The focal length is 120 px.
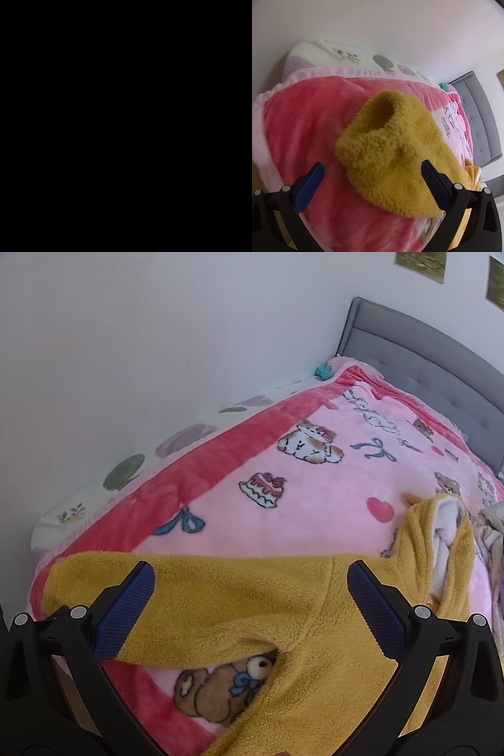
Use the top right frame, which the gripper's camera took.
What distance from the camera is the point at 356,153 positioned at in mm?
112

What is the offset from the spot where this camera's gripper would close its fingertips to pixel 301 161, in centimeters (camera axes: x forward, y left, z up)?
(-1.2, 8.6, 0.1)

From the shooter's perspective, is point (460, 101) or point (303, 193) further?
point (460, 101)

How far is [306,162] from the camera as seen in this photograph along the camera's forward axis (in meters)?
0.119

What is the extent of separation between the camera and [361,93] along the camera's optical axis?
0.667 feet

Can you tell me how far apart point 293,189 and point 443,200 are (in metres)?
0.108

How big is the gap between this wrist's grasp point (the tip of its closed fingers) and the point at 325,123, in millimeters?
82

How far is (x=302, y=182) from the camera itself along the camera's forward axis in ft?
0.225

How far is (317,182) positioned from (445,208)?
106 mm

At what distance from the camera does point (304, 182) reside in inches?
2.70

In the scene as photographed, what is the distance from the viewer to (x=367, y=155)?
112 mm

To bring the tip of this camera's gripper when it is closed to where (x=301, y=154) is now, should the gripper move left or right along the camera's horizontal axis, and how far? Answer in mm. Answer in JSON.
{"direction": "left", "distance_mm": 87}

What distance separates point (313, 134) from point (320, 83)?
0.283ft

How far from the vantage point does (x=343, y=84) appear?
0.192 meters

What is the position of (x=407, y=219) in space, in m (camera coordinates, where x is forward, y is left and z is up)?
(0.134, -0.046, -0.136)

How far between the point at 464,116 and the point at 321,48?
1501 mm

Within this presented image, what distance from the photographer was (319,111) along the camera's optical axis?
150mm

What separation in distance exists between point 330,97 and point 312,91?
3.0 centimetres

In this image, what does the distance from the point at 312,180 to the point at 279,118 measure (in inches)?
3.89

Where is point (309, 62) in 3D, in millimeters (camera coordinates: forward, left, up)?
(214, 156, 150)

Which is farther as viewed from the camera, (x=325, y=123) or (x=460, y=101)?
(x=460, y=101)

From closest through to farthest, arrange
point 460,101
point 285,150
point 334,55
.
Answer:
point 285,150 < point 334,55 < point 460,101

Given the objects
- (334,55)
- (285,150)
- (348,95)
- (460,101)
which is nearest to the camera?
(285,150)

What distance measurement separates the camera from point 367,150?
0.113 m

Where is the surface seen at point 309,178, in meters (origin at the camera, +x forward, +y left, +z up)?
(0.076, 0.053, -0.040)

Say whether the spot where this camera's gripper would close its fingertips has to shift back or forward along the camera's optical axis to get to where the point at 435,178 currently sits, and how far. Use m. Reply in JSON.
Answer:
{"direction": "back", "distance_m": 0.046}
